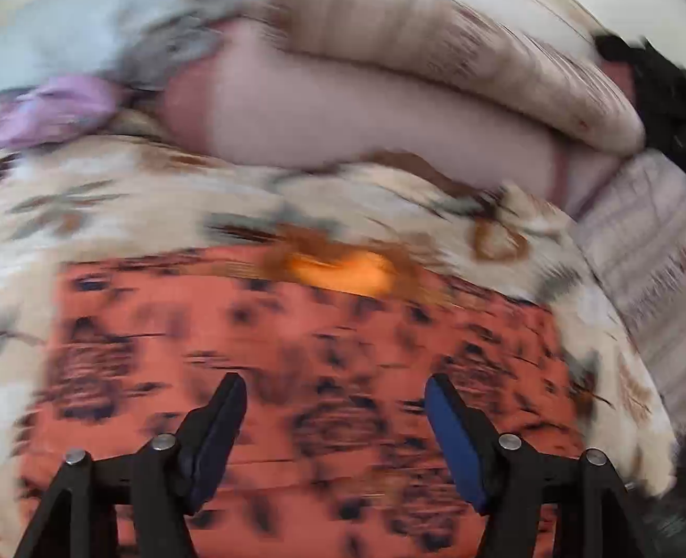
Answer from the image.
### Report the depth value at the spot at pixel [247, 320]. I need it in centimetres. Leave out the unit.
22.9

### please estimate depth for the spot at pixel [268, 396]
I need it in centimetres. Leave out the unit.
19.7

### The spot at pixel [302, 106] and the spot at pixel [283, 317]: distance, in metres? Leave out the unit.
0.327

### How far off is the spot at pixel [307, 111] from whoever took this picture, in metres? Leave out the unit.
0.416

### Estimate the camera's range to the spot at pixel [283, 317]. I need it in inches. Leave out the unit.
9.4

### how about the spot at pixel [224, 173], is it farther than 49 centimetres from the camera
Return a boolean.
false

